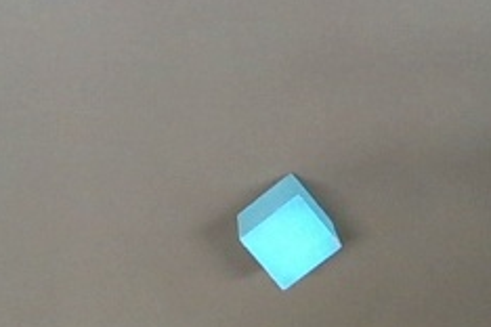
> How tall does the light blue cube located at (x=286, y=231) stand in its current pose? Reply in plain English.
In this pose, the height of the light blue cube located at (x=286, y=231) is 2.5 inches.
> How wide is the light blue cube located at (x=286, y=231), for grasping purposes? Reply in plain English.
Measured across, the light blue cube located at (x=286, y=231) comes to 2.6 inches.
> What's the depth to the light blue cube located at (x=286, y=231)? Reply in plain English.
Relative to the camera, the light blue cube located at (x=286, y=231) sits at a depth of 25.6 inches.
